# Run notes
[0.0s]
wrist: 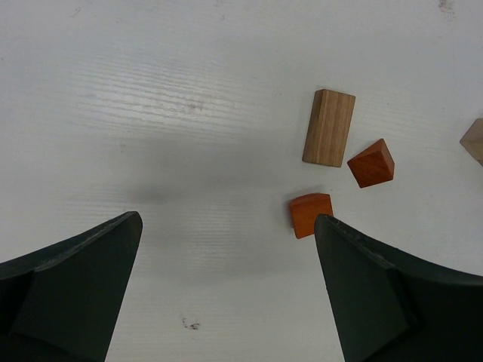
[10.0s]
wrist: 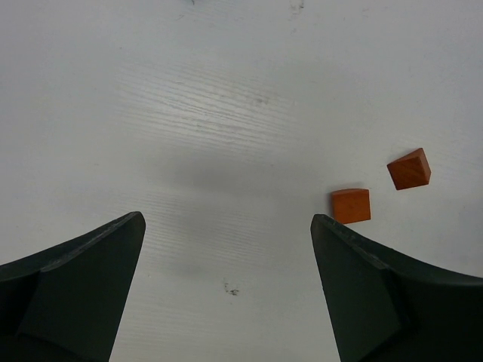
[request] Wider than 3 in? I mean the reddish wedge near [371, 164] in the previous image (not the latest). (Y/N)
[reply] N.
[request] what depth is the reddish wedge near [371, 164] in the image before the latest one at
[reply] Roughly 9.9 in from the viewpoint.
